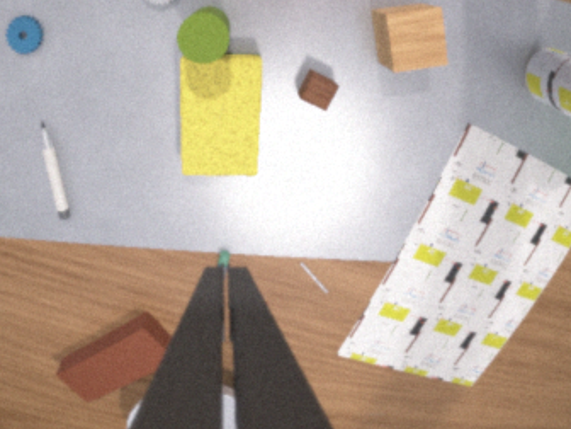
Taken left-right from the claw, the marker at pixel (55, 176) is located 15.5 cm to the left.
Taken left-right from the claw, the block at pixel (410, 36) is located 14.9 cm to the right.
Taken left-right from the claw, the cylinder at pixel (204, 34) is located 1.0 cm to the left.
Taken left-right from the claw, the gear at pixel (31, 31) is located 16.4 cm to the left.
